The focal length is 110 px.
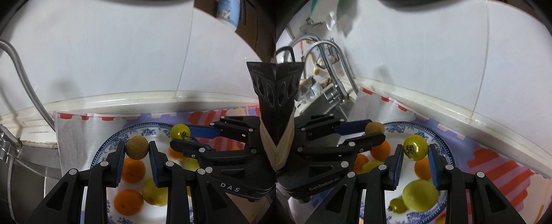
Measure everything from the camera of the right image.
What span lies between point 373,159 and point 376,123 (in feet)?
0.296

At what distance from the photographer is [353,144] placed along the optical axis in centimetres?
9.3

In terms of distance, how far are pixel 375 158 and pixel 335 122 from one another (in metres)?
0.095

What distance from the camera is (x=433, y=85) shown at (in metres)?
0.189

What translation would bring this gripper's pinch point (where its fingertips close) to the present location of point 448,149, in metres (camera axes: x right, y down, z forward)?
(0.057, 0.017, 0.047)

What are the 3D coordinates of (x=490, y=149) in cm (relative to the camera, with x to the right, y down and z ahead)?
(14.5, 6.0, 16.2)

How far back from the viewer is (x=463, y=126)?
7.31 inches

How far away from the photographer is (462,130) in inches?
7.48

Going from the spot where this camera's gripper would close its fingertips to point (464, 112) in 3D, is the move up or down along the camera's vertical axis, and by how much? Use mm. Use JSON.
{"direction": "up", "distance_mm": 48}

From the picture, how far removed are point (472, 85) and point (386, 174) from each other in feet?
0.519

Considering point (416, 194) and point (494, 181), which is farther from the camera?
point (494, 181)

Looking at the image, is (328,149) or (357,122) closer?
(328,149)

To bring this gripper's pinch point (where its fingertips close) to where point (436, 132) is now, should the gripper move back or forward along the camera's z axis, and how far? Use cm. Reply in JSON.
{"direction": "forward", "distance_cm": 8.1}

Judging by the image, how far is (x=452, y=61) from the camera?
0.134 meters

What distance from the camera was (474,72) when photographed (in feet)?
0.402

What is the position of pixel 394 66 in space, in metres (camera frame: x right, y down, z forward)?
(-0.049, -0.118, 0.219)

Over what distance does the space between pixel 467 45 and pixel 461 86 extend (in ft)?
0.225

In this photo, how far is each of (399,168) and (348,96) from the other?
0.460 metres

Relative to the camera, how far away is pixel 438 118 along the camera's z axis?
218mm

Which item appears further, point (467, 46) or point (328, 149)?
point (467, 46)

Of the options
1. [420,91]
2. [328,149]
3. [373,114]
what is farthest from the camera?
[373,114]

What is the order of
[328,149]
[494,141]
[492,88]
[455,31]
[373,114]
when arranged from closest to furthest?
1. [328,149]
2. [455,31]
3. [492,88]
4. [494,141]
5. [373,114]

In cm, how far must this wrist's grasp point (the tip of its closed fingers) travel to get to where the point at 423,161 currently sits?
3.9

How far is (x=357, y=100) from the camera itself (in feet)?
0.675

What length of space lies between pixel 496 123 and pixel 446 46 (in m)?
0.149

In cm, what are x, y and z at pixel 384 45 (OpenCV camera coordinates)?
(-6.9, -16.2, 18.7)

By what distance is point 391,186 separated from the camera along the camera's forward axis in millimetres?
64
